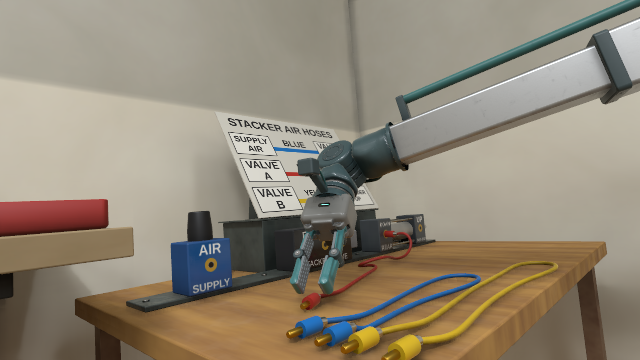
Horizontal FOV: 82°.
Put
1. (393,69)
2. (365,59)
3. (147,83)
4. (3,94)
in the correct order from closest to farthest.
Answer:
(3,94), (147,83), (393,69), (365,59)

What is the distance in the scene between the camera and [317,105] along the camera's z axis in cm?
133.0

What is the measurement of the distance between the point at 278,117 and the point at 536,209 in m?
0.811

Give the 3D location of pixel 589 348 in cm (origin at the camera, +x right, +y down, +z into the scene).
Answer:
(60.0, 37.5, 82.5)

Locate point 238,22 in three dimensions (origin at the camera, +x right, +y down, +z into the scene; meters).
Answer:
(-0.246, -0.476, 1.120)

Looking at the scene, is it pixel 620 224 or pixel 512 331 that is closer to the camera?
pixel 512 331

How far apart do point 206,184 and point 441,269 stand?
2.064 ft

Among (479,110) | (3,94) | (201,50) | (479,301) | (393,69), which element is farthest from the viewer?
(393,69)

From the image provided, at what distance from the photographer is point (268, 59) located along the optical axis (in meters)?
1.189

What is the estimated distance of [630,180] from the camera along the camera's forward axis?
0.904 metres

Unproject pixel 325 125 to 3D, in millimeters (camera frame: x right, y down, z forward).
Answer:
(20, -198, 1349)

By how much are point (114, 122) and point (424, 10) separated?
1052mm

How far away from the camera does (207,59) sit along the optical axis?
102.9cm

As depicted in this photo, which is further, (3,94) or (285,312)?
(3,94)

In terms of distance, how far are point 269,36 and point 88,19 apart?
20.77 inches

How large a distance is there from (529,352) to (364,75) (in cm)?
108.4

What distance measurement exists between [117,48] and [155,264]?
20.13 inches

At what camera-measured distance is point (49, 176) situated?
2.433ft

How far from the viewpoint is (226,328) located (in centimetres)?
40.8

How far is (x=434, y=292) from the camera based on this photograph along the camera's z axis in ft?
1.631

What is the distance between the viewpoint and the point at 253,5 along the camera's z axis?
3.838 feet

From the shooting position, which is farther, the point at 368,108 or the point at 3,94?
the point at 368,108

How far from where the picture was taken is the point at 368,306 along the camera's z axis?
45.3cm
